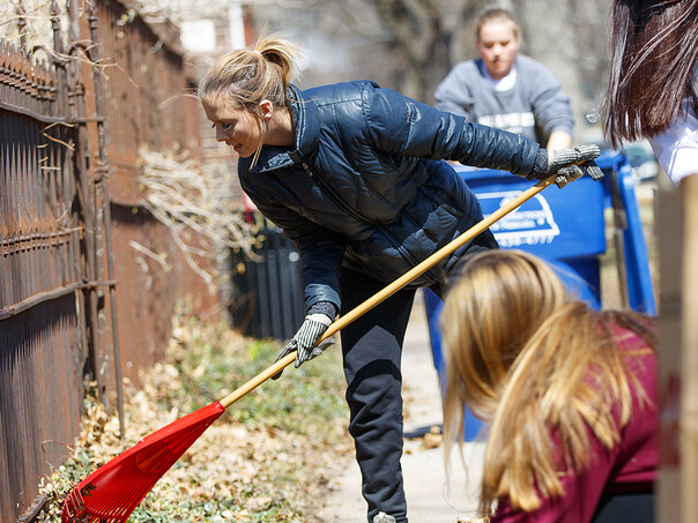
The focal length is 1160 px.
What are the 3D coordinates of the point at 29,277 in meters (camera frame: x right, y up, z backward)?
(-1.20, -0.06, -4.37)

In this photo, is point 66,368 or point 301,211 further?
point 66,368

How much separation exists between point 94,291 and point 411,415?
2.47 m

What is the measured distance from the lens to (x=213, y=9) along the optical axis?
33.3ft

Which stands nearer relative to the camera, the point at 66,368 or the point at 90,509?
the point at 90,509

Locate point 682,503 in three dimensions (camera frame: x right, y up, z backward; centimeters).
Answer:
(55, -40, -190)

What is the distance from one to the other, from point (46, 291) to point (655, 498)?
3.11 meters

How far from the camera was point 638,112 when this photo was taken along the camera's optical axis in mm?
3629

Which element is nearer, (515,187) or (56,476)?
(56,476)

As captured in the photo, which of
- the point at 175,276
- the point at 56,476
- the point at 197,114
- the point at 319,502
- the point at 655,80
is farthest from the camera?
the point at 197,114

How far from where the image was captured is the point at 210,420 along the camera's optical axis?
13.5 ft

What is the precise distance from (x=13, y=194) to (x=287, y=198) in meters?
1.06

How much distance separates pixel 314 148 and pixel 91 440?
79.1 inches

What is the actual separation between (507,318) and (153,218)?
5774 millimetres

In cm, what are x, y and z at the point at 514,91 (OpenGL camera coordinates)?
(88, 90, -612)

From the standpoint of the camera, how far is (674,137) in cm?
363

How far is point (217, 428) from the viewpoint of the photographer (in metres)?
6.34

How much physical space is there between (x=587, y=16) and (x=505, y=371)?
37535 millimetres

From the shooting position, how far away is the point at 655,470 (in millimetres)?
2225

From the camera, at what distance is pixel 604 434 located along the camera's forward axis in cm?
216

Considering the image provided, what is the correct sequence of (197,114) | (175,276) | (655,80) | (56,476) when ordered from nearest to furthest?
(655,80), (56,476), (175,276), (197,114)

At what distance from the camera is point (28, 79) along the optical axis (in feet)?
15.3

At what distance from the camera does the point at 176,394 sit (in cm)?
678
